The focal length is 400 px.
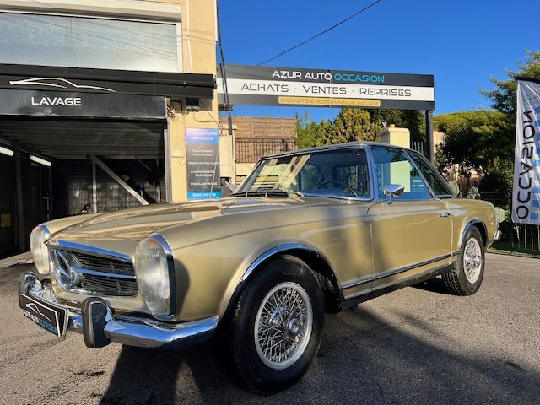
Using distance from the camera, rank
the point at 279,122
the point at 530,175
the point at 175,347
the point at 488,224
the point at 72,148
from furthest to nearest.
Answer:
the point at 279,122 > the point at 72,148 > the point at 530,175 > the point at 488,224 > the point at 175,347

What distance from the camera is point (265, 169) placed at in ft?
14.5

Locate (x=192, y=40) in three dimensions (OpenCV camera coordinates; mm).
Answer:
(-1671, -3516, 8758)

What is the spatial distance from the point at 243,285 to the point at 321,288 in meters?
0.83

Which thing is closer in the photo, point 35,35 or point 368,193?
point 368,193

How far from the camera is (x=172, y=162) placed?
28.0 ft

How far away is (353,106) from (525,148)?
4.65 m

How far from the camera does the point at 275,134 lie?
62.6ft

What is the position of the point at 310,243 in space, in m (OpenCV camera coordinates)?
(0.28, 0.28, 2.78)

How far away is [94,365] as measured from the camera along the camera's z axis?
313cm

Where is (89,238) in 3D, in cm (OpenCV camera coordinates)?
(-115, 23, 257)

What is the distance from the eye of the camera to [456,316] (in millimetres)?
4055

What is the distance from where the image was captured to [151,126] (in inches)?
363

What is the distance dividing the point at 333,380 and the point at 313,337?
31 centimetres

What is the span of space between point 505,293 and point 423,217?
6.61ft

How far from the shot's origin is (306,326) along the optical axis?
110 inches

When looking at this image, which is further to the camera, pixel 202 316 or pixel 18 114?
pixel 18 114

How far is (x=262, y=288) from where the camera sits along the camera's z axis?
2439 millimetres

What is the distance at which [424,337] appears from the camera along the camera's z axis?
11.5 feet

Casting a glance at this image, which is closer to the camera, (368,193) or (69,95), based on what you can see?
(368,193)

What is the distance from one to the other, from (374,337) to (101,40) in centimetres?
820

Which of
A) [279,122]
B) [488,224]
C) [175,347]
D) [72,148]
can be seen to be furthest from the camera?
[279,122]

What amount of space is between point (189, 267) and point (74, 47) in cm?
813
